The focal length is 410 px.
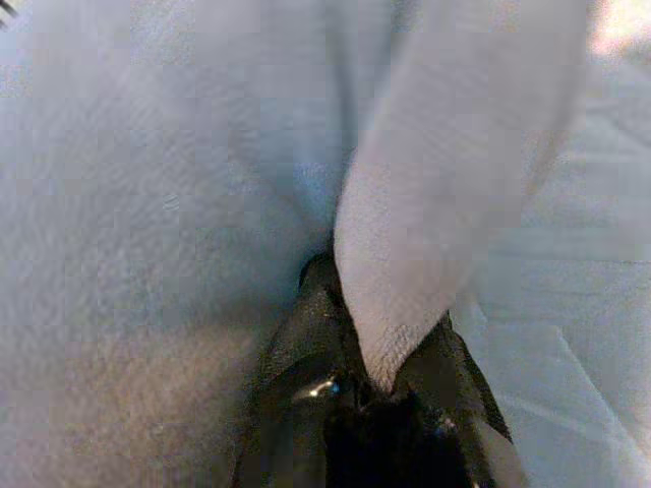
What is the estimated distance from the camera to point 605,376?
0.578ft

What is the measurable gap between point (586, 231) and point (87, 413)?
229mm

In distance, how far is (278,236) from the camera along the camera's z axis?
77mm

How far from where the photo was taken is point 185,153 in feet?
0.228

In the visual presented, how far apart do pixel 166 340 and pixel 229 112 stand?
0.130ft

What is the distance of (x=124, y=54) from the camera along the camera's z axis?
2.80 inches

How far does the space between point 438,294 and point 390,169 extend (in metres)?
0.022

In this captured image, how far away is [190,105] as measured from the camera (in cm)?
7.1

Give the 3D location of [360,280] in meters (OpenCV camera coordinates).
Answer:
(0.006, 0.006, 0.066)

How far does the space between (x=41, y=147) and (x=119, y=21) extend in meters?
0.026

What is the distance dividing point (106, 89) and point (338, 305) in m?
0.052

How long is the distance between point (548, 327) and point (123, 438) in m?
0.195

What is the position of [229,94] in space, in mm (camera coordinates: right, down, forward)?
(-16, -26, 73)

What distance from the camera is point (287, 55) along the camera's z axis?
7.7 cm

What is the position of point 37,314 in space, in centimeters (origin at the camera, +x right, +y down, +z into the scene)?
(-4.1, 1.1, 6.1)

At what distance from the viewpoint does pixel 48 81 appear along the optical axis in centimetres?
7.0

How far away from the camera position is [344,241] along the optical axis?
0.072 m

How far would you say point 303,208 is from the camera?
79mm
